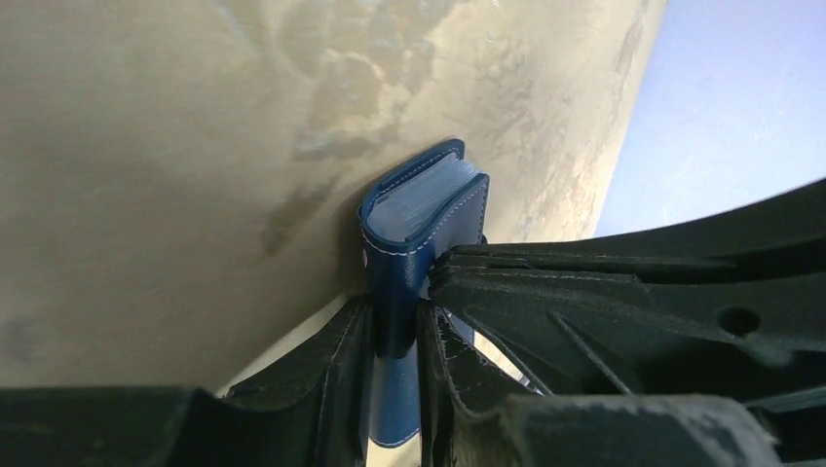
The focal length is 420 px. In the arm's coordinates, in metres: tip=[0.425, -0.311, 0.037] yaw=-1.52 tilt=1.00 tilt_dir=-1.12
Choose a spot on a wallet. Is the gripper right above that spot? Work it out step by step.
Wallet: at (423, 206)
Spot straight below the gripper: (352, 283)
Offset right in the picture ≈ 0.013 m
Offset up in the picture ≈ 0.033 m
Picture right, in the arm's axes = (cos(yaw), sin(yaw)) = (cos(-1.52), sin(-1.52)) = (0.051, -0.999)
Picture up, in the arm's axes = (-sin(yaw), cos(yaw)) = (0.999, 0.051)
Move = offset right × picture right + offset up × picture up = 0.013 × (0.051, -0.999) + 0.033 × (0.999, 0.051) = (0.034, -0.011) m
New position = tip + move = (0.425, -0.311) + (0.034, -0.011) = (0.459, -0.322) m
Length of the move = √(0.034² + (-0.011)²) = 0.036 m
Lined up (within 0.02 m)? 0.036 ≥ 0.02, so no
